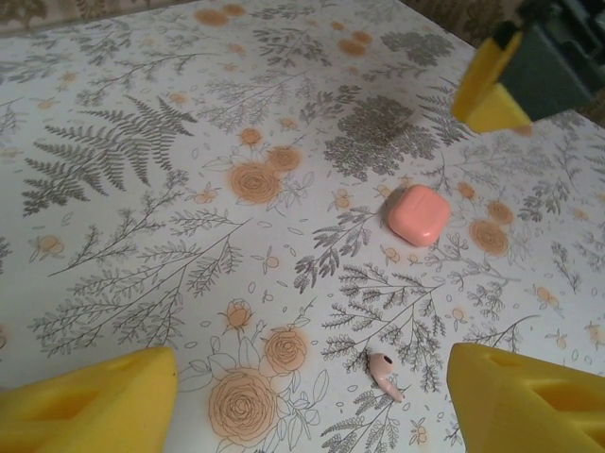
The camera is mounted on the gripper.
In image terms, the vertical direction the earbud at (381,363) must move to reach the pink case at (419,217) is up.
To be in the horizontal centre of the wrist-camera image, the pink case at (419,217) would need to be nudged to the left.
